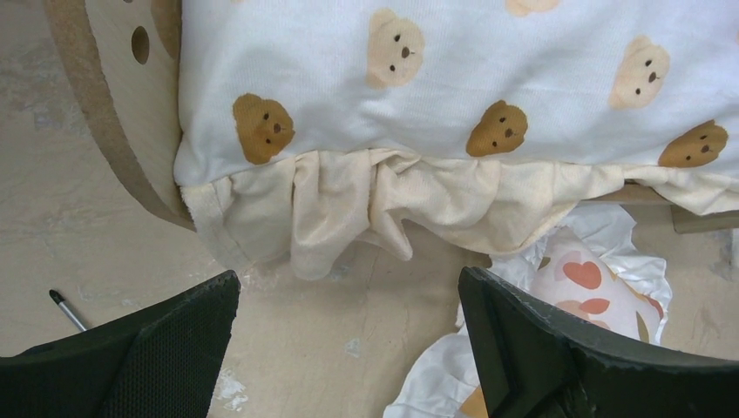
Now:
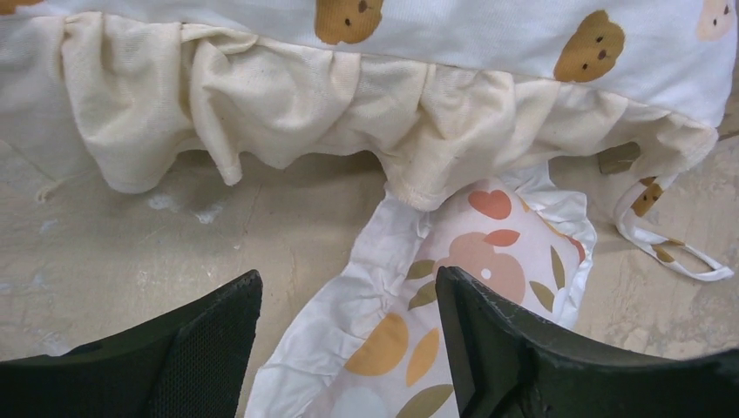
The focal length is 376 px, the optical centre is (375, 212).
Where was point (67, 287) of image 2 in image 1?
[231, 334]
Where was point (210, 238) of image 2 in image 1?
[339, 293]
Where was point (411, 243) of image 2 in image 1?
hidden
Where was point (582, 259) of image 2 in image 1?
[661, 316]
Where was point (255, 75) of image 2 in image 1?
[419, 184]
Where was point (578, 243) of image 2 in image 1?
[656, 302]
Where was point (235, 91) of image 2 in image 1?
[407, 202]
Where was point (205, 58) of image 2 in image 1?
[385, 175]
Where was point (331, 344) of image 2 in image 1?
[447, 389]
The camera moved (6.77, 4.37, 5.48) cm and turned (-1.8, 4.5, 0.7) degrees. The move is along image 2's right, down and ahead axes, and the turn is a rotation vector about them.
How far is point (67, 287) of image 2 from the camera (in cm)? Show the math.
Same point in image 1: (231, 334)
Lens distortion: small
With the camera's turn undone = (231, 334) rotated by (1.8, -4.5, -0.7) degrees = (199, 327)
Disparity in x = 199 − 67 = 132 px
Pixels from centre = 199 − 375 = -176 px
Depth = (focal length × move right − pixels from centre × move ahead) ÷ disparity = (376 × 6.77 − (-176) × 5.48) ÷ 132 = (2545.52 − (-964.48)) ÷ 132 = 3510 ÷ 132 = 26.6 cm
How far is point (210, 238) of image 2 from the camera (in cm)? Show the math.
Same point in image 1: (339, 293)
Lens distortion: small
With the camera's turn undone = (339, 293) rotated by (1.8, -4.5, -0.7) degrees = (310, 282)
Disparity in x = 310 − 210 = 100 px
Pixels from centre = 310 − 375 = -65 px
Depth = (focal length × move right − pixels from centre × move ahead) ÷ disparity = (376 × 6.77 − (-65) × 5.48) ÷ 100 = (2545.52 − (-356.2)) ÷ 100 = 2901.72 ÷ 100 = 29.0 cm
